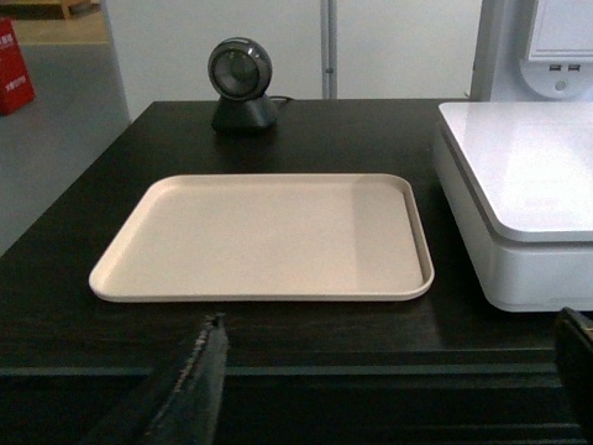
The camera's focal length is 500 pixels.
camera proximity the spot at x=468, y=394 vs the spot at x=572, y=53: The spot at x=468, y=394.
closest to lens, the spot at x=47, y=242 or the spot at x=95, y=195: The spot at x=47, y=242.
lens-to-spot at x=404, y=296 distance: 41.1 cm.
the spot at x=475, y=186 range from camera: 41.6 cm.
